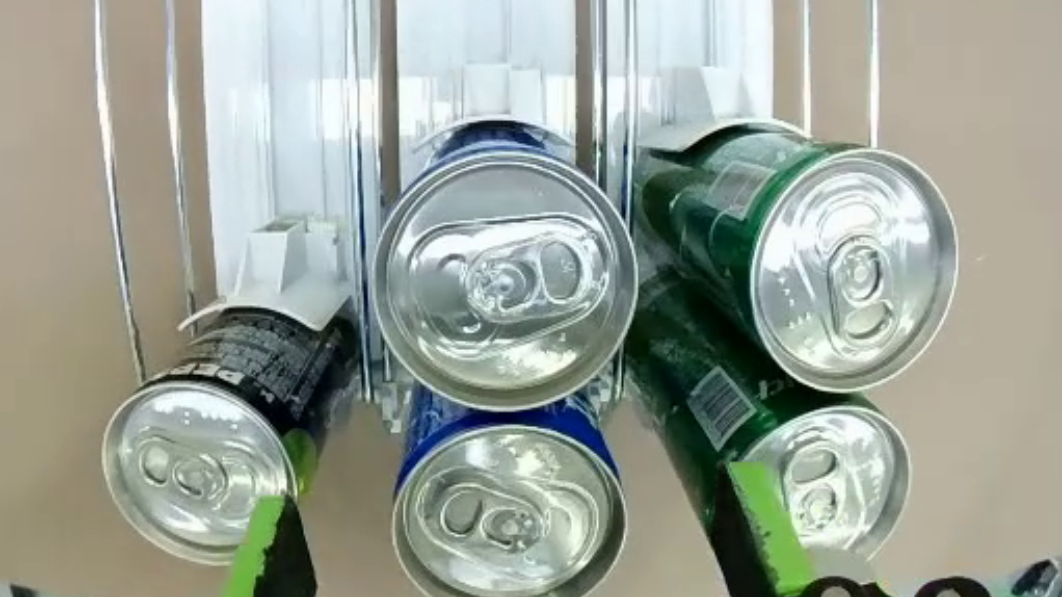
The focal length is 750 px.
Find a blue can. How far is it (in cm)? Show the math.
Position in the image: (506, 275)
Opposite edges: (373, 278), (636, 278)
Size in the image = 636 - 373 = 263 px
Real size ≈ 5.0 cm
Depth = focal length × real size / size in the image = 750 × 5.0 / 263 = 14.3 cm
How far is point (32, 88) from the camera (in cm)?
27.2
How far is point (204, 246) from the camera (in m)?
0.288
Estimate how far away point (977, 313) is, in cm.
28.4
